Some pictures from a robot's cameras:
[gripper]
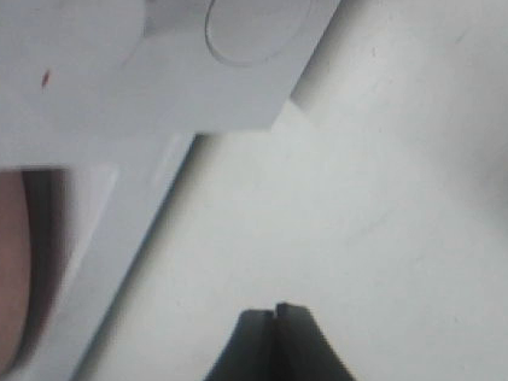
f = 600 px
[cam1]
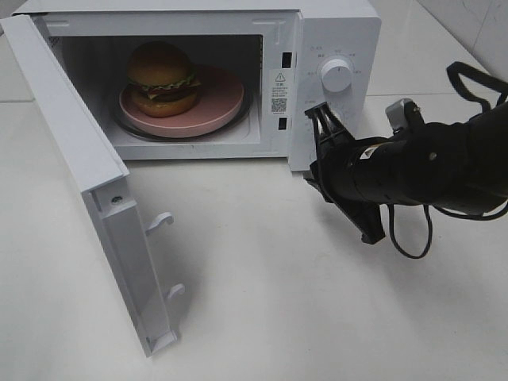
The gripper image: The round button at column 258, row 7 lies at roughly one hundred sixty-six millimetres from the camera.
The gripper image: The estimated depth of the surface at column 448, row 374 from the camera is one hundred eighty-five millimetres.
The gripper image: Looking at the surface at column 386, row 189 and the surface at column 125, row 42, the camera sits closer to the surface at column 125, row 42.
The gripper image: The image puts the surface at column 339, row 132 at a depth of two hundred twelve millimetres.
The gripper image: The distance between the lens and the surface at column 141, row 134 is one hundred seventy-six millimetres.
